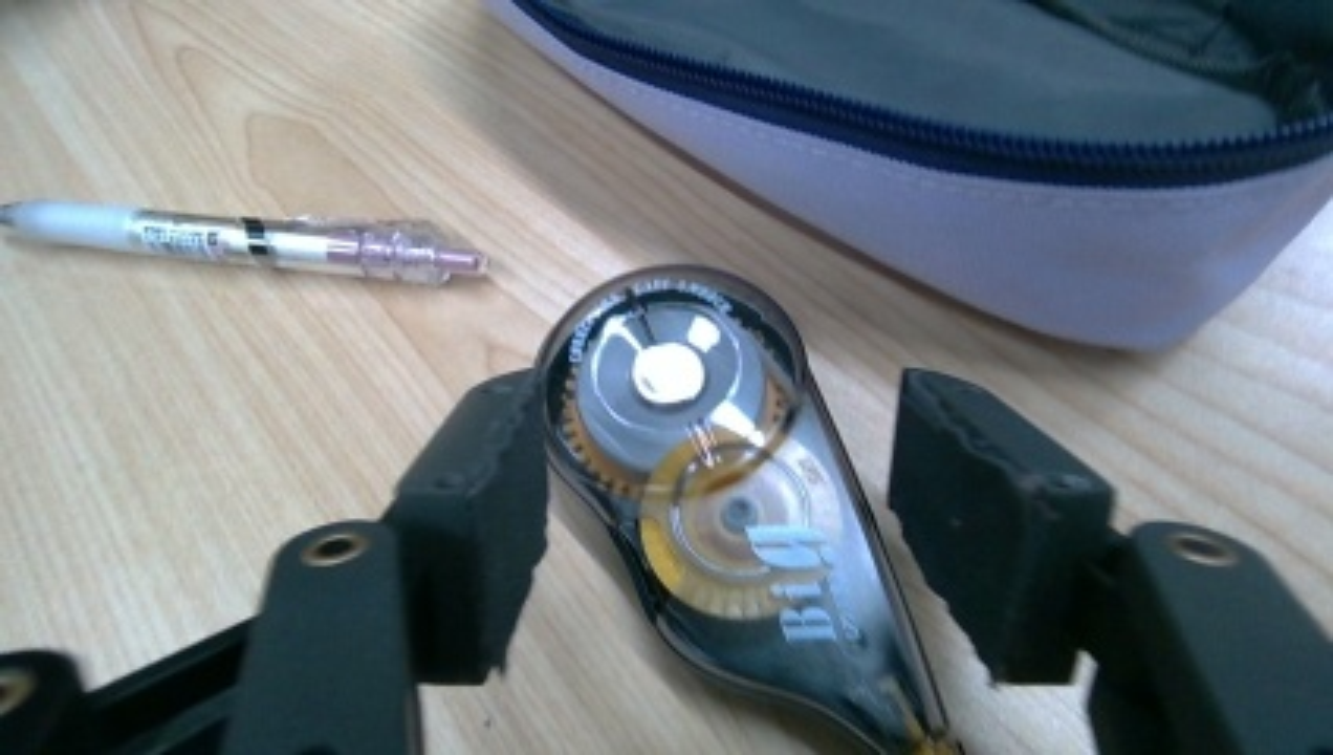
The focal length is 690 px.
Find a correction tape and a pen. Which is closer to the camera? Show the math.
Correction tape: at (693, 438), depth ≈ 11.3 cm
Pen: at (394, 250), depth ≈ 15.2 cm
Compare the depths: 11.3 < 15.2
Closer: correction tape
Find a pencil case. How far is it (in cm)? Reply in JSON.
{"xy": [1061, 152], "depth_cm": 9.3}
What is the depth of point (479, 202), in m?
0.17
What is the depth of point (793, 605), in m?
0.10
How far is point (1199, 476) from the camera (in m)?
0.11
